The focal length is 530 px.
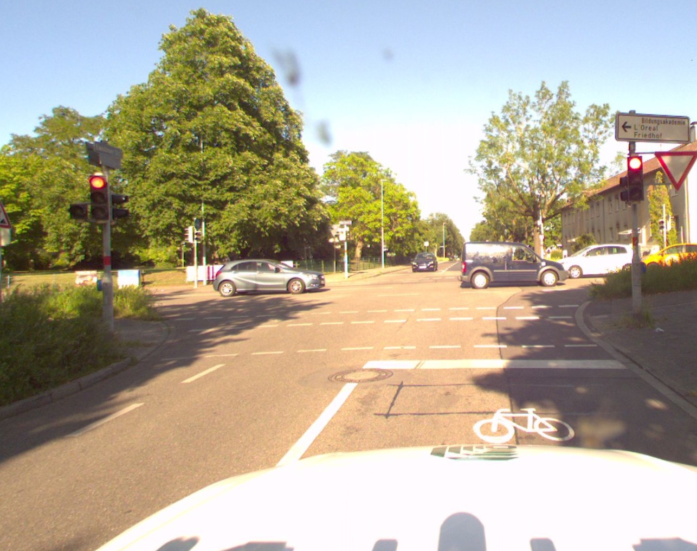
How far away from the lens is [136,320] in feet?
49.0

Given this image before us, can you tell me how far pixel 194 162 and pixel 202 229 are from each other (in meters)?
3.74

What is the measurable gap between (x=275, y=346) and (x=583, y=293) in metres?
10.2

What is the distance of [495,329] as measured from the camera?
9.53 metres

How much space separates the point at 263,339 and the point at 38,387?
3.74 m

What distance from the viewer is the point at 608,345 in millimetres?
7504

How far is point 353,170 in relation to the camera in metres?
57.2

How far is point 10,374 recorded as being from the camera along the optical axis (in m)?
6.76

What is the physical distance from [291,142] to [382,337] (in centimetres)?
2849

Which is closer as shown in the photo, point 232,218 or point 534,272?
point 534,272

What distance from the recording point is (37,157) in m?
46.0

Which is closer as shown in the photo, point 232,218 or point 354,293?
point 354,293

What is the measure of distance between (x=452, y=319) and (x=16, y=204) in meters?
35.0

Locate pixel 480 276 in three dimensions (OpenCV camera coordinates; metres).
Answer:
(5.13, 0.07, 19.64)

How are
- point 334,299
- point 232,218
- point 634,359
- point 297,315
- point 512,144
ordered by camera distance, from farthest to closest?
point 512,144
point 232,218
point 334,299
point 297,315
point 634,359

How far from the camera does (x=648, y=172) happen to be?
3703cm

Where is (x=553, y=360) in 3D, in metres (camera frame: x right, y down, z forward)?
(2.72, 1.12, 6.62)

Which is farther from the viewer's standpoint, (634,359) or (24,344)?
(24,344)

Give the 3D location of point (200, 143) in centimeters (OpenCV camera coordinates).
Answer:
(-918, -854, 3696)

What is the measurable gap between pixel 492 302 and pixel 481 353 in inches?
266

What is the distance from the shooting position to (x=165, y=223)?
32.0 metres

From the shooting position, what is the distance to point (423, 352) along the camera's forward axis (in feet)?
25.1

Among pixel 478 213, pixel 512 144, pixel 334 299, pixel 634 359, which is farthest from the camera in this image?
pixel 478 213
